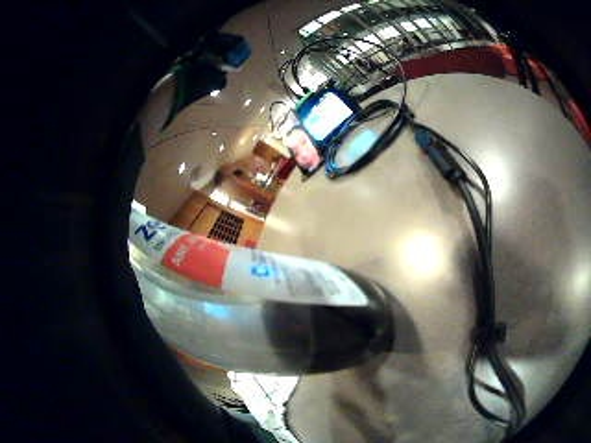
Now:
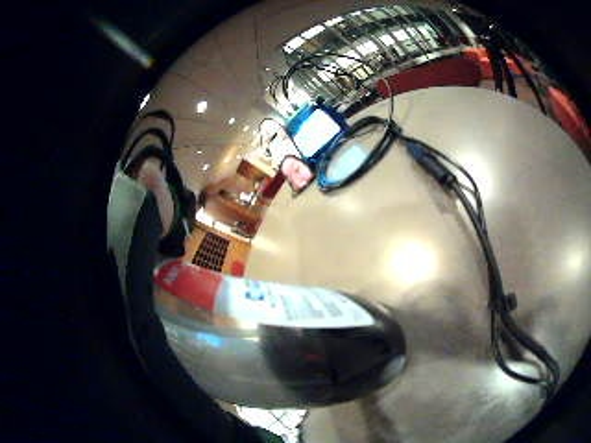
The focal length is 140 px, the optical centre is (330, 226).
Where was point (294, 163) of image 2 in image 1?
[304, 146]
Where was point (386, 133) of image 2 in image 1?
[397, 119]
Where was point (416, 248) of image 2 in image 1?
[414, 240]
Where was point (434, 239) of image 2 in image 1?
[434, 233]
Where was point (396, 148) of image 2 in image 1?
[406, 134]
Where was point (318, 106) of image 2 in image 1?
[329, 89]
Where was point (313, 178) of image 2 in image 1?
[322, 162]
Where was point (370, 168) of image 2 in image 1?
[378, 154]
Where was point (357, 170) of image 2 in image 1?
[364, 155]
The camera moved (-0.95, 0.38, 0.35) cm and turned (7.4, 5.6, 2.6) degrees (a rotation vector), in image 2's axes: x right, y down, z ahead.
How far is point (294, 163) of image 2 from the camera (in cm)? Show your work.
Match in image 1: (304, 146)
Lens distortion: too large to triangulate
Estimated depth ≈ 29.0 cm
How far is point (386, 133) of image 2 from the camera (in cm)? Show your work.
Match in image 1: (397, 119)
Lens distortion: too large to triangulate
Estimated depth ≈ 14.8 cm
